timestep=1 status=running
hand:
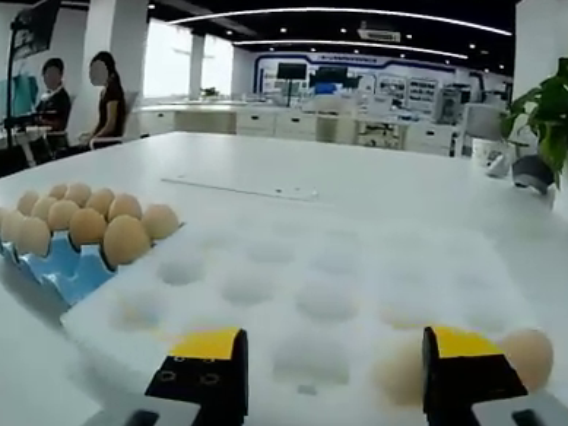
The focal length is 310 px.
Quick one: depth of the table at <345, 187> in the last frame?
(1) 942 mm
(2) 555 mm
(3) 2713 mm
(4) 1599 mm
2
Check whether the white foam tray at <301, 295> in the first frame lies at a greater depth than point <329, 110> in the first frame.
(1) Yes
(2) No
2
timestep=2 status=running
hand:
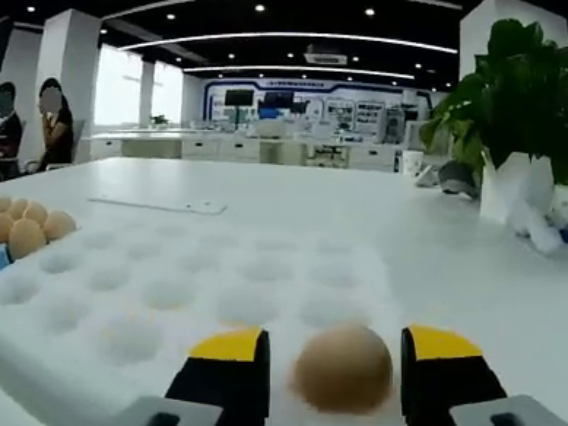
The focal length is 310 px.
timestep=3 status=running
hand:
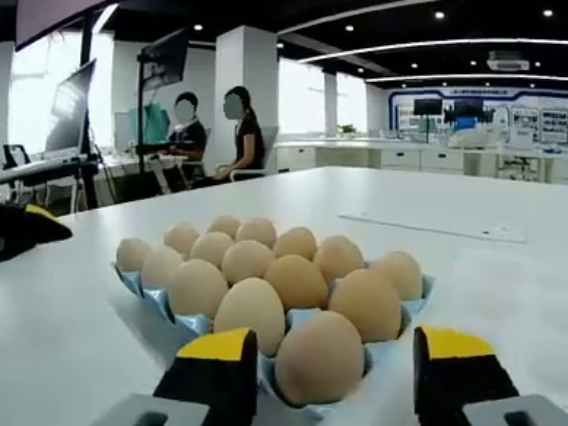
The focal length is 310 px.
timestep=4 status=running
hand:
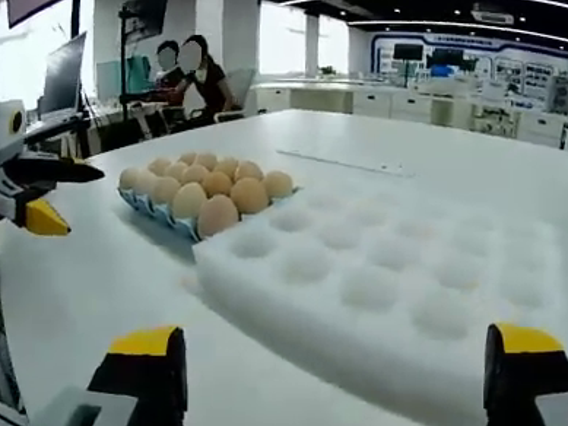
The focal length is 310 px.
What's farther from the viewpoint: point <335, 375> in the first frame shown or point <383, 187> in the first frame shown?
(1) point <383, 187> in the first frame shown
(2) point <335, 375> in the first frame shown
1
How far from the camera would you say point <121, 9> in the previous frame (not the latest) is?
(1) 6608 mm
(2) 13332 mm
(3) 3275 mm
3
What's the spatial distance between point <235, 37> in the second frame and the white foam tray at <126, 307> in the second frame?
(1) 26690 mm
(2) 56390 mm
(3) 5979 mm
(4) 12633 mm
3
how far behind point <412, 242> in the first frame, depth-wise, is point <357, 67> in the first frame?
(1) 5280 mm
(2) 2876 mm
1
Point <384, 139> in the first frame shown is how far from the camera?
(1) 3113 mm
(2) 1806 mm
1
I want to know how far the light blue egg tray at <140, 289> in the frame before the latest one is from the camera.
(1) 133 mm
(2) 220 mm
2
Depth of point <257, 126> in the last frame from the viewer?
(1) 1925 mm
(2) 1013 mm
2
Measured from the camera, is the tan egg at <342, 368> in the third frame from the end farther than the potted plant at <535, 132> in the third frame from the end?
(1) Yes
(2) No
2
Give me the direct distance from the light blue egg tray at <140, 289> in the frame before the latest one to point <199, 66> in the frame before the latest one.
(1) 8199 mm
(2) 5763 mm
2
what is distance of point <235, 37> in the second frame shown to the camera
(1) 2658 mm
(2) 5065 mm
2
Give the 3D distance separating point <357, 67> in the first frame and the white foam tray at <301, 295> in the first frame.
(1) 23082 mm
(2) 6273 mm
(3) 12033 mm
2
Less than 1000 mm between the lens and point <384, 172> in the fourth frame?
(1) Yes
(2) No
1
